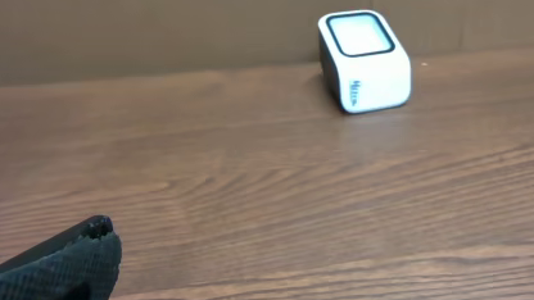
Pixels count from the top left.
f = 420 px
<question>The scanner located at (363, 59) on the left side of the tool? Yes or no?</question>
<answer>no</answer>
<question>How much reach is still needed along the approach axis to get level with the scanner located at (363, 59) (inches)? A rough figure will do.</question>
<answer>15 inches</answer>
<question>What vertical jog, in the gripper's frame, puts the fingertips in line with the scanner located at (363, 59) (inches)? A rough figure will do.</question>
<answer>4 inches down</answer>
